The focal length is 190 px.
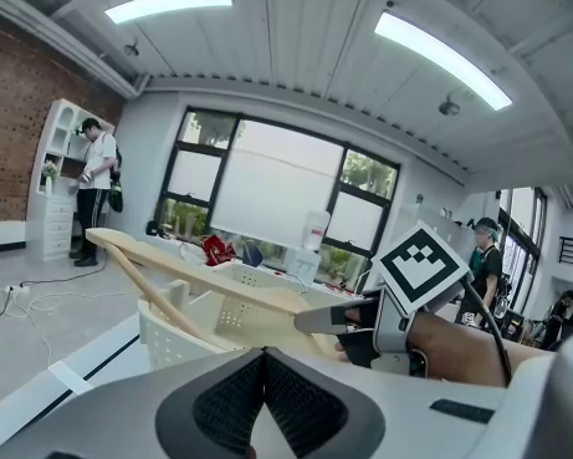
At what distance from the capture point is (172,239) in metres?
2.664

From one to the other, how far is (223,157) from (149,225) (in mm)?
1583

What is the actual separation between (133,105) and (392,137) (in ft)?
13.732

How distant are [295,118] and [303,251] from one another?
1.929 meters

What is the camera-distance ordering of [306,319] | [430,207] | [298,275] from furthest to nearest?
1. [430,207]
2. [298,275]
3. [306,319]

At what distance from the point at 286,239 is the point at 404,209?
1761 mm

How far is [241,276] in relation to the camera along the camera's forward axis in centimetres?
35.9

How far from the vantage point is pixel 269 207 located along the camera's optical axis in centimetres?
284.1

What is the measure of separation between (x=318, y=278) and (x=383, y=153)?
220.8 centimetres

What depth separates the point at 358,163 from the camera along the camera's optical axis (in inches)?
113.52

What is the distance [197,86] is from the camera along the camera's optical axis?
2.348m

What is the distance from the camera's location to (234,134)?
2764 mm

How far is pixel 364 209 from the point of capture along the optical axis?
2908 mm

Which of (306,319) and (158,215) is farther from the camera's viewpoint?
(158,215)

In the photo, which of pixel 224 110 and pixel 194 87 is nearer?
pixel 194 87

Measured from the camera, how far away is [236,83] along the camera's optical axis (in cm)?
237.4

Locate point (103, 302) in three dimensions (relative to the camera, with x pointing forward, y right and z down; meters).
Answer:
(1.196, -1.692, 0.642)

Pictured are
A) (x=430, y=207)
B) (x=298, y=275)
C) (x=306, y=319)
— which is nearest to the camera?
(x=306, y=319)

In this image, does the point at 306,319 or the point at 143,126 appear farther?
the point at 143,126

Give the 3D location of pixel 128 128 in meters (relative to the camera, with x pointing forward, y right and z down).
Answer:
(2.411, -2.591, -1.815)

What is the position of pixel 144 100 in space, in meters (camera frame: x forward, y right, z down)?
(2.422, -2.320, -2.317)

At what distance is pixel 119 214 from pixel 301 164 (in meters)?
3.036

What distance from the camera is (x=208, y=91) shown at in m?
2.396
